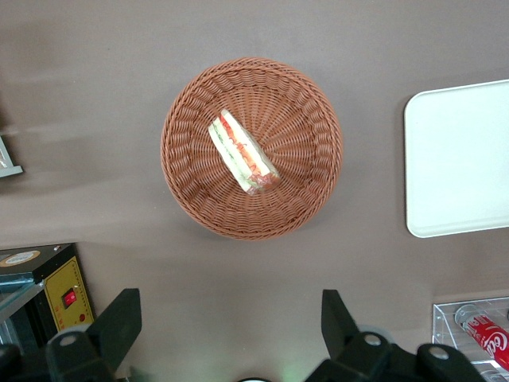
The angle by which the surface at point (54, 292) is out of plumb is 4 degrees.
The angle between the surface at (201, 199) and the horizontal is 58 degrees.
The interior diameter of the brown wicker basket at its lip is 27.3 cm.
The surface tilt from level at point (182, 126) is 62 degrees.
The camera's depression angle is 76 degrees.
